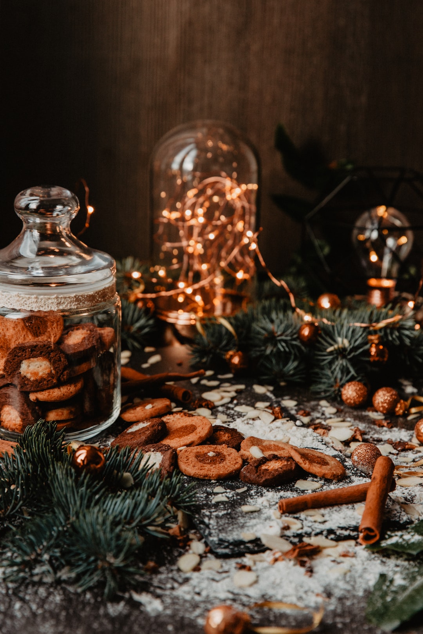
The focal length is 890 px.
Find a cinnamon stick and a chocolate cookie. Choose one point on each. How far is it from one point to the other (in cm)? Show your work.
Cinnamon stick: at (326, 498), depth ≈ 59.0 cm
Chocolate cookie: at (35, 366), depth ≈ 63.2 cm
Gap across the image ≈ 21.9 cm
Depth gap = 63.2 − 59.0 = 4.2 cm
Straight-line distance = √(gap across the image² + depth gap²) = √(21.9² + 4.2²) = 22.3 cm
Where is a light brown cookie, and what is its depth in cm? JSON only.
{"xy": [210, 461], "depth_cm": 63.3}
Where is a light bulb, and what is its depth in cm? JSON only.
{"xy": [382, 248], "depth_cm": 96.6}
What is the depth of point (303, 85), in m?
1.148
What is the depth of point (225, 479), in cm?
62.4
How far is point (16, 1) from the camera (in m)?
1.024
